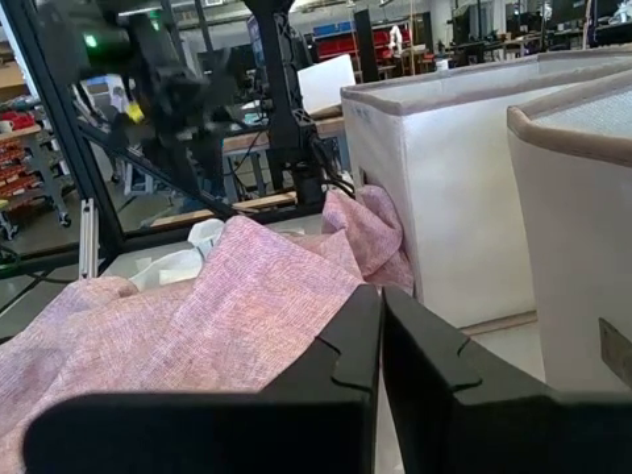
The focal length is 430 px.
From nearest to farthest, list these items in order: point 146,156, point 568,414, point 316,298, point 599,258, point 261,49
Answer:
point 568,414
point 599,258
point 316,298
point 146,156
point 261,49

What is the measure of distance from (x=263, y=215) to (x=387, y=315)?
69.2 cm

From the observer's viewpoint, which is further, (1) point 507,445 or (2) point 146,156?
(2) point 146,156

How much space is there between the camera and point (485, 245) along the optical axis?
0.36m

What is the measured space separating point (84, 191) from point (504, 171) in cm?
70.6

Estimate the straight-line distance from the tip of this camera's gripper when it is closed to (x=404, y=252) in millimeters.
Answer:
273

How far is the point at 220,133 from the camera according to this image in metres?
0.54

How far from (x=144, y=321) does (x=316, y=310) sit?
14.2cm

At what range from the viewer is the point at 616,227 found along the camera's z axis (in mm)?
158

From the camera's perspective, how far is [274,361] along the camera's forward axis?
0.26 m

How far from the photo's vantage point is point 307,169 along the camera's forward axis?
0.75m

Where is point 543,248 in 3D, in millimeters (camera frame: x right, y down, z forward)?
(127, 6, 230)

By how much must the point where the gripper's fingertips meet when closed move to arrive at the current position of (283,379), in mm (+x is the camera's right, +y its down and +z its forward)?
(-21, 2, -47)

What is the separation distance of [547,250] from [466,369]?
0.19 m

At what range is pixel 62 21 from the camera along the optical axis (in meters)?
0.41

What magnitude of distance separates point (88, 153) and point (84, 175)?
0.130 feet

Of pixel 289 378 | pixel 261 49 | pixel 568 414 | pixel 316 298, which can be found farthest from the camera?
pixel 261 49

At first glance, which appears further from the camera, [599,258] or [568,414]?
[599,258]

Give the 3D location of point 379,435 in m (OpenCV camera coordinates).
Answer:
(0.045, 0.139, 0.295)

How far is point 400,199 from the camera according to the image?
1.176 feet

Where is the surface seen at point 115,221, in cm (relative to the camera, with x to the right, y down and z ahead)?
(-37.5, -2.8, 81.8)

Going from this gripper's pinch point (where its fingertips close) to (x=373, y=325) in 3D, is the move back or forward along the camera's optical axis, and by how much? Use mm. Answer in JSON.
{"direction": "back", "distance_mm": 29}

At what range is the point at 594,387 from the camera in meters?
0.22

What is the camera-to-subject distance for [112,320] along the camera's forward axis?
13.15 inches

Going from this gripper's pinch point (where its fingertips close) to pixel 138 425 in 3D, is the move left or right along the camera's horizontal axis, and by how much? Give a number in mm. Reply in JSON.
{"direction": "left", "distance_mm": 31}

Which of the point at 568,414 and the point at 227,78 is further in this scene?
the point at 227,78

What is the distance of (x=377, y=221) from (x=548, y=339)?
159 millimetres
